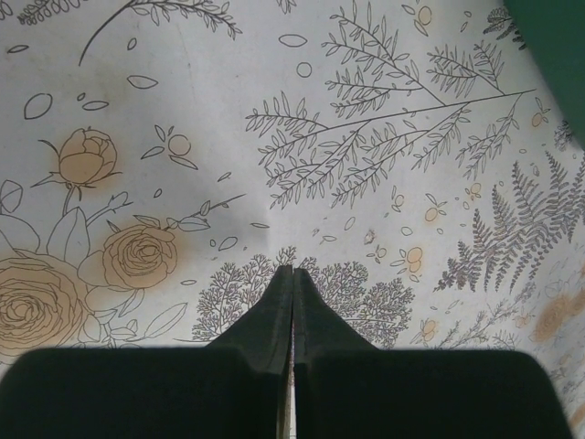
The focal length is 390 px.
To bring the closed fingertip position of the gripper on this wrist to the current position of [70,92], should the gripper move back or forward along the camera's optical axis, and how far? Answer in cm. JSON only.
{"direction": "back", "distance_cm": 3.0}

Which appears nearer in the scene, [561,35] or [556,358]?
[561,35]

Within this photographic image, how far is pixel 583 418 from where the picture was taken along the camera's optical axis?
455mm

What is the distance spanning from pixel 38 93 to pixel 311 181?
10.0 centimetres

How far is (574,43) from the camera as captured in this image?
0.573 feet

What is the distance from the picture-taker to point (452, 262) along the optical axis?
233mm

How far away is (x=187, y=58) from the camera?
0.430 ft

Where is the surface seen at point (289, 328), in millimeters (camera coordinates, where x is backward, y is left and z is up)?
(-89, 1, -25)

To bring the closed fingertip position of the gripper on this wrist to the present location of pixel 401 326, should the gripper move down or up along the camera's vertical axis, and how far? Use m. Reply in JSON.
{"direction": "down", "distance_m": 0.043}

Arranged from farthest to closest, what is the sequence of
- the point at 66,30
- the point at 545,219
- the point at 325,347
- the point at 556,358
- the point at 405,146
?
1. the point at 556,358
2. the point at 545,219
3. the point at 405,146
4. the point at 66,30
5. the point at 325,347

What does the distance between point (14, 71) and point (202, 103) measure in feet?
0.177

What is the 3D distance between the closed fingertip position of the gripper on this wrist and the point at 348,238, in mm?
49

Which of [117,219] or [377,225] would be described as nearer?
[117,219]

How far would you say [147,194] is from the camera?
140mm

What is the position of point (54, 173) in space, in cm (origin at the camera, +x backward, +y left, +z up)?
(-12.5, 7.5, 1.5)

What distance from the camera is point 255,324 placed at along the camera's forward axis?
0.294 feet

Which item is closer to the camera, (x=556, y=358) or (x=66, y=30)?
(x=66, y=30)

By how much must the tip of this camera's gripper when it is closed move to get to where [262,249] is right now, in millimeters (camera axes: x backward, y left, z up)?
(-20, 14, 8)

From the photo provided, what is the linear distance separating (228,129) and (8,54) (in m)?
0.067

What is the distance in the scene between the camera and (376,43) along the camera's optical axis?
0.160 metres

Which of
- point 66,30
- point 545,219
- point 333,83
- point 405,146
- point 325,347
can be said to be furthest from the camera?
point 545,219

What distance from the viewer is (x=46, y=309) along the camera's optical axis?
13.7 cm

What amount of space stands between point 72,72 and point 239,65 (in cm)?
5.2

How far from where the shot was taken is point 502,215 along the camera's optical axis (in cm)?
24.0

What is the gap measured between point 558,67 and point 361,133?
0.113m

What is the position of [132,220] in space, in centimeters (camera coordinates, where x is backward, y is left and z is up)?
(-14.1, 5.7, -0.1)
